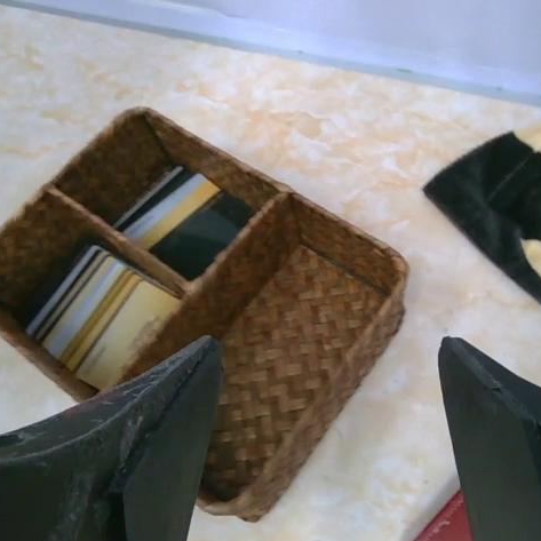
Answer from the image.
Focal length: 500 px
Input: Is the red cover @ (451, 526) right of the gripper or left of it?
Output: Right
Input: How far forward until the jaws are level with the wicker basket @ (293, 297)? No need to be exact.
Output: 0.16 m
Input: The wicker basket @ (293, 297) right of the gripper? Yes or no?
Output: No
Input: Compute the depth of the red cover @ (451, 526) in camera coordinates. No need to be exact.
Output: 0.30 m
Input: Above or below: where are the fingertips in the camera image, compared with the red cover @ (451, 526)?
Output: Above
